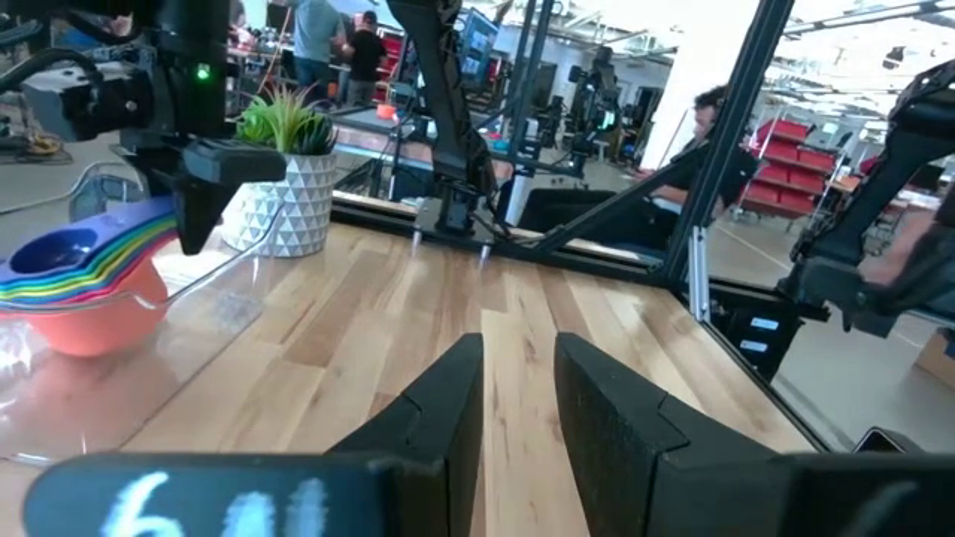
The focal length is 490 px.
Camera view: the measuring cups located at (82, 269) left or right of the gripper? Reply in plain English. Left, I think.
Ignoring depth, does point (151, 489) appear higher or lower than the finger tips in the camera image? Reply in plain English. In the camera image, point (151, 489) appears lower than the finger tips.
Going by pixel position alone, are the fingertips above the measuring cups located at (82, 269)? No.
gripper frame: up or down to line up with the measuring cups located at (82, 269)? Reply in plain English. It's down in the gripper's frame.
